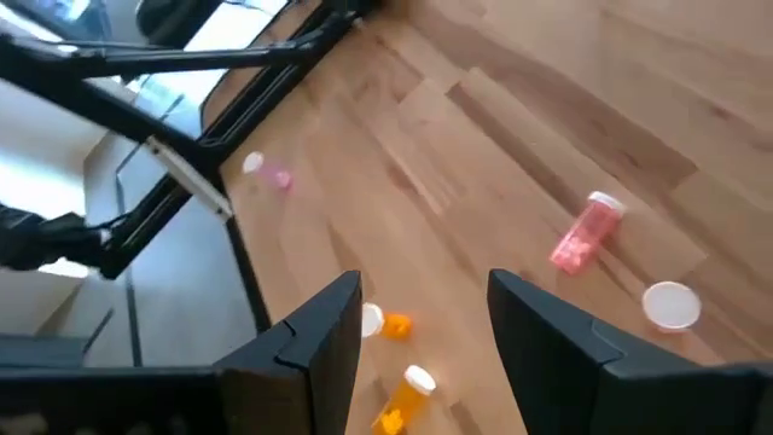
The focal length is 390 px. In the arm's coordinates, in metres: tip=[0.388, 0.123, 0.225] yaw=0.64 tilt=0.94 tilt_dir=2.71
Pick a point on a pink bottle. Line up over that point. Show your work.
Pink bottle: pixel (599, 218)
Where the gripper would land: (580, 353)
Error right in the picture: about 0.032 m
Error up in the picture: about 0.095 m
Picture right, in the arm's axes = (cos(yaw), sin(yaw)) = (cos(0.64), sin(0.64)) = (0.802, 0.597)
Picture up, in the arm's axes = (-sin(yaw), cos(yaw)) = (-0.597, 0.802)
Move = error right * picture right + error up * picture up = 0.032 * (0.802, 0.597) + 0.095 * (-0.597, 0.802) = (-0.031, 0.095) m
Target = tip + move = (0.388, 0.123) + (-0.031, 0.095) = (0.357, 0.218) m
Length of the move = sqrt((-0.031)^2 + 0.095^2) = 0.100 m
Lined up already (within 0.02 m)? 0.100 >= 0.02, so no
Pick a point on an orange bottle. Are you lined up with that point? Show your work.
Orange bottle: pixel (417, 386)
Where the gripper would land: (580, 353)
Error right in the picture: about -0.128 m
Error up in the picture: about -0.021 m
Picture right, in the arm's axes = (cos(yaw), sin(yaw)) = (cos(0.64), sin(0.64)) = (0.802, 0.597)
Picture up, in the arm's axes = (-sin(yaw), cos(yaw)) = (-0.597, 0.802)
Move = error right * picture right + error up * picture up = -0.128 * (0.802, 0.597) + (-0.021) * (-0.597, 0.802) = (-0.090, -0.093) m
Target = tip + move = (0.388, 0.123) + (-0.090, -0.093) = (0.298, 0.030) m
Length of the move = sqrt((-0.090)^2 + (-0.093)^2) = 0.129 m
Lined up (within 0.02 m)? 0.129 >= 0.02, so no
